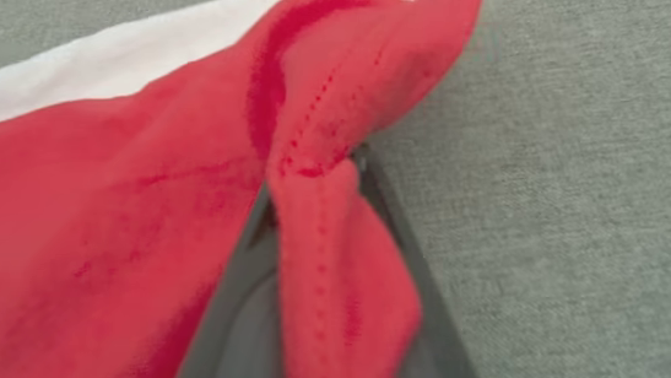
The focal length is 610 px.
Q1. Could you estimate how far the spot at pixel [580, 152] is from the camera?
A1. 6.3 inches.

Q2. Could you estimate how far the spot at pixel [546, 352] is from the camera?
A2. 5.5 inches.

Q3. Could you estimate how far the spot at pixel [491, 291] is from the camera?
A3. 5.8 inches.

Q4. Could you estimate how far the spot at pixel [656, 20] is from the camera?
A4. 6.9 inches.

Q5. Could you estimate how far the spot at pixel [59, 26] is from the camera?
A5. 8.9 inches.

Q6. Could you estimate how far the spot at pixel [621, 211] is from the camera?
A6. 5.9 inches.

